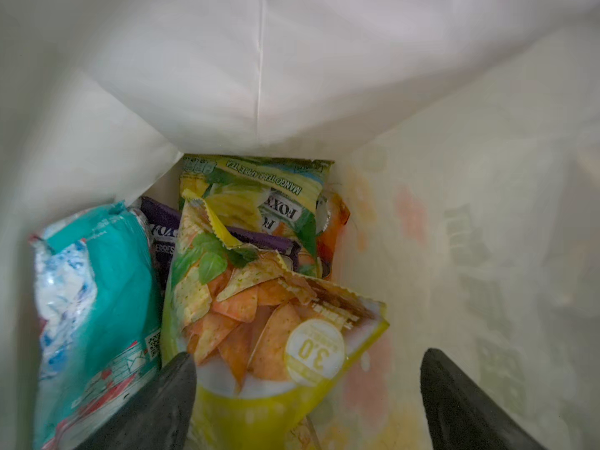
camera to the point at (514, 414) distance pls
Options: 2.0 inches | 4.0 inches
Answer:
4.0 inches
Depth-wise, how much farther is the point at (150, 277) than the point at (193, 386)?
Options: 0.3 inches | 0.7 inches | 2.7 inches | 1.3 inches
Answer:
2.7 inches
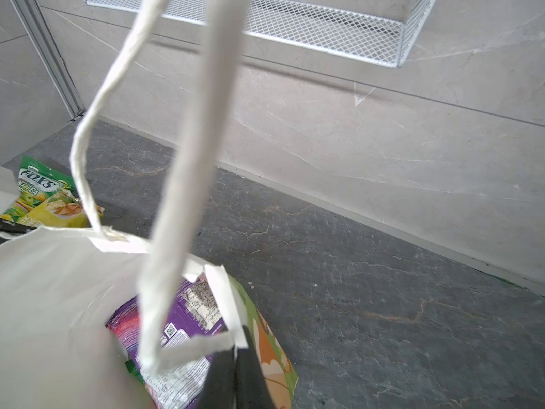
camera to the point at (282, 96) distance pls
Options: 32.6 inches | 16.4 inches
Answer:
16.4 inches
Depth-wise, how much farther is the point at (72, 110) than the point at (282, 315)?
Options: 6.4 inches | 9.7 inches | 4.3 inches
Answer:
9.7 inches
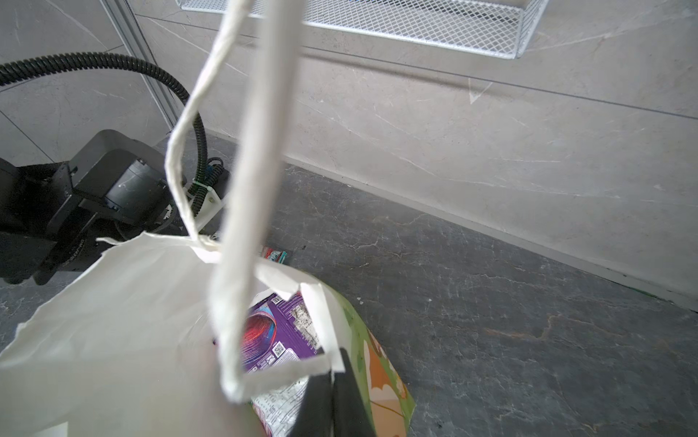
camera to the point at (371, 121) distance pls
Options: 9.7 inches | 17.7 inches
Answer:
17.7 inches
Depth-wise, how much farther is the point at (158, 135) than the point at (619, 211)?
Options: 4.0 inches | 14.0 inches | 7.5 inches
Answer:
14.0 inches
